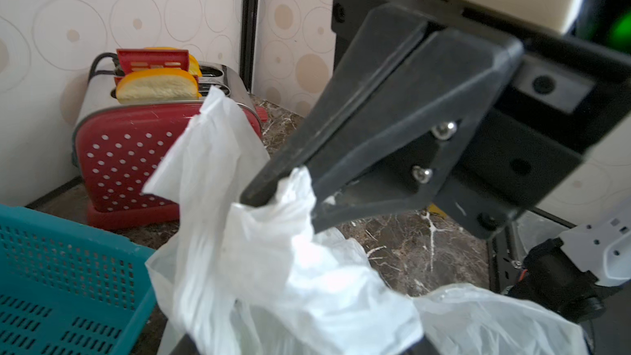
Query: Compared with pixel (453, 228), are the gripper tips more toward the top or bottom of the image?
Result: Bottom
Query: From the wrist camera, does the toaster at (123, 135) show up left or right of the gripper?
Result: Left
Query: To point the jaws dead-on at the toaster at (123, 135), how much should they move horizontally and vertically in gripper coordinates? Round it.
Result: 9 inches to the left, 2 inches down
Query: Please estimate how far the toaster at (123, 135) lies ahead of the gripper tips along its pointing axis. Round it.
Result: 10 inches
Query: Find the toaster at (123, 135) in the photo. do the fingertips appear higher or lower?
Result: Lower
